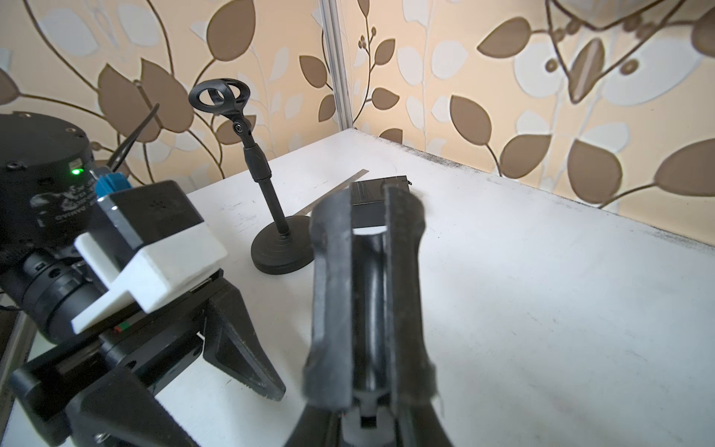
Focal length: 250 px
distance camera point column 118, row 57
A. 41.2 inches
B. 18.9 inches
B
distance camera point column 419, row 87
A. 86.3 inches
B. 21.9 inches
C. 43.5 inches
B
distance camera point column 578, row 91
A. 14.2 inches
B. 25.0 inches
A
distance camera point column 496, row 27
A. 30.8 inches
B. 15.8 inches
B
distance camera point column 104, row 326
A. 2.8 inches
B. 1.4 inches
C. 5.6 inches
C
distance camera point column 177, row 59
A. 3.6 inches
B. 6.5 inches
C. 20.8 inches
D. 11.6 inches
C
